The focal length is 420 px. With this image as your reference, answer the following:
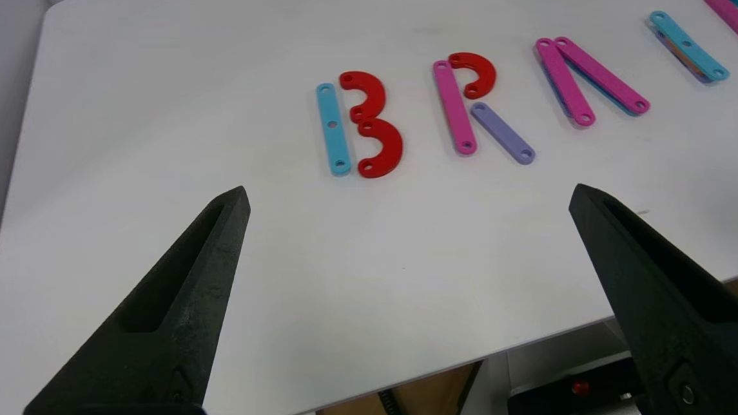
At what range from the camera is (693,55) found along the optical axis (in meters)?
0.421

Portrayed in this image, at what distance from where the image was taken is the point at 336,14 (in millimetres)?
517

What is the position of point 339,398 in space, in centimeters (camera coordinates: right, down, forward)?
(-2.1, 13.8, 29.8)

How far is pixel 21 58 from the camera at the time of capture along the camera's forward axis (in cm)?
51.6

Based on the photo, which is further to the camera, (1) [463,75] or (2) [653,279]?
(1) [463,75]

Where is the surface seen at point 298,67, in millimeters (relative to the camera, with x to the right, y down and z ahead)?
(-80, -159, 476)

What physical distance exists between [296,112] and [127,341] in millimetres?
388

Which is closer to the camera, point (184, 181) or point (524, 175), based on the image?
point (524, 175)

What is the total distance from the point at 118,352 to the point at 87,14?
658 mm

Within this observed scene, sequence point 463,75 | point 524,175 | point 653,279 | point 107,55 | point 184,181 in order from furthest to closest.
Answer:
point 107,55, point 463,75, point 184,181, point 524,175, point 653,279

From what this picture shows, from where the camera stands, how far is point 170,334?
7.6 centimetres

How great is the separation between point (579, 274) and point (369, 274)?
6.67 inches

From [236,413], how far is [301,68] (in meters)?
0.352

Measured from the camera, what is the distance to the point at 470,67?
17.68 inches

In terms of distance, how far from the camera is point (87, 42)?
0.534 meters

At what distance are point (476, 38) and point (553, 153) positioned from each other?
0.568 ft

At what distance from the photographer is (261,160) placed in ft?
1.353

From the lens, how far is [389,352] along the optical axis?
310 millimetres

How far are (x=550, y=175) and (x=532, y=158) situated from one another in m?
0.023

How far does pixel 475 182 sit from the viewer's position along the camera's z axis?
37.8 cm

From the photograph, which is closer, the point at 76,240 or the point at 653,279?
the point at 653,279

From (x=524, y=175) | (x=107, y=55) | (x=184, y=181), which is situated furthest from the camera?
(x=107, y=55)

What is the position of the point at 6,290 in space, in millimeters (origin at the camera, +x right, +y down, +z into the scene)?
(-312, 72, 365)
